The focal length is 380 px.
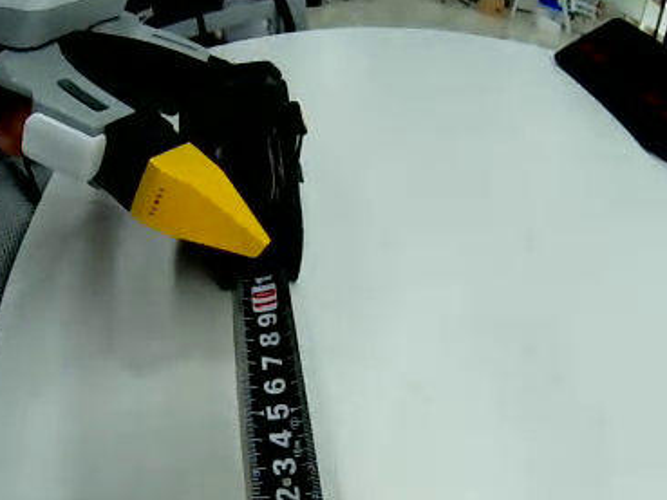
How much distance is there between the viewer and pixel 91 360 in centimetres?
15.3

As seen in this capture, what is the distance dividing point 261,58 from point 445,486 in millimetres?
411

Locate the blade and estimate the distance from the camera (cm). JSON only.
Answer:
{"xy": [282, 405], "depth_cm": 11.3}

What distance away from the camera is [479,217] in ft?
0.675

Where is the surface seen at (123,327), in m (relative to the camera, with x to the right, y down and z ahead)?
(-0.102, 0.034, 0.164)

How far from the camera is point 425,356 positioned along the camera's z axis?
6.00 inches

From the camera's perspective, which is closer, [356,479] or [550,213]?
[356,479]

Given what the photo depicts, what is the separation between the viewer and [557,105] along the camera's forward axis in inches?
12.42

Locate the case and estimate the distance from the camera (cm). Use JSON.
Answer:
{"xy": [246, 118], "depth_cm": 15.1}

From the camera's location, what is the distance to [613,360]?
0.488 ft

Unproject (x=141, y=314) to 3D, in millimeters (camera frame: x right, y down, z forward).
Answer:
(-93, 29, 169)

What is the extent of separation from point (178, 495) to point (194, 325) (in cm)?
7.6

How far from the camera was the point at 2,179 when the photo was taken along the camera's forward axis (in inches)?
8.80

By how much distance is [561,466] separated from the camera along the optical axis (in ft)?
0.390

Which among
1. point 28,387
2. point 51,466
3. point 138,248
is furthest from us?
point 138,248

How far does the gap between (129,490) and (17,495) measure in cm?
6.9

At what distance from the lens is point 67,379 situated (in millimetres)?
145

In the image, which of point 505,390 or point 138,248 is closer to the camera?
point 505,390

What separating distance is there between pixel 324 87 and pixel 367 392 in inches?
10.24
